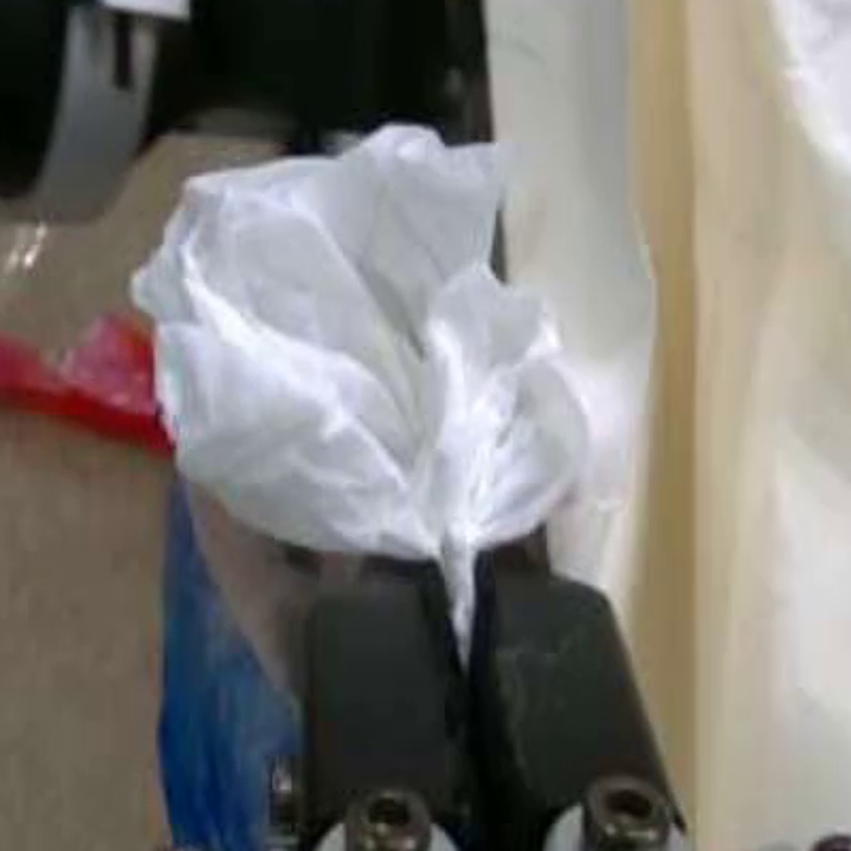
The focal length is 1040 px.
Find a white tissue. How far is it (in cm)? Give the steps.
Location: (366, 394)
Edge pixels: (180, 462), (555, 337)
Size in the image = √((555 - 180)² + (462 - 337)²) = 395 px
Actual size ≈ 5.1 cm
Depth = focal length × actual size / size in the image = 1040 × 5.1 / 395 = 13.4 cm
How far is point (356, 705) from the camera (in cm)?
11.1
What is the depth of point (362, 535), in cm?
13.0
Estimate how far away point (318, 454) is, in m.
0.130
